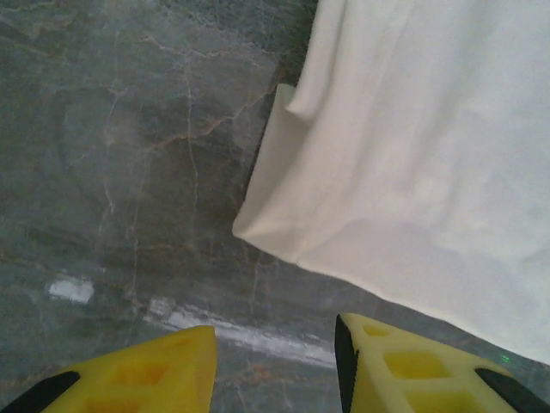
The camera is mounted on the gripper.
1. Say the depth of the surface at (223, 172).
Options: 50.8 cm | 11.8 cm | 105.4 cm | 24.5 cm
11.8 cm
2. Can you tell me which is farther away, the surface at (280, 36) or the surface at (416, 169)?
Options: the surface at (416, 169) | the surface at (280, 36)
the surface at (416, 169)
3. is the surface at (341, 336) further away than 10 cm from cam
Options: Yes | No
No
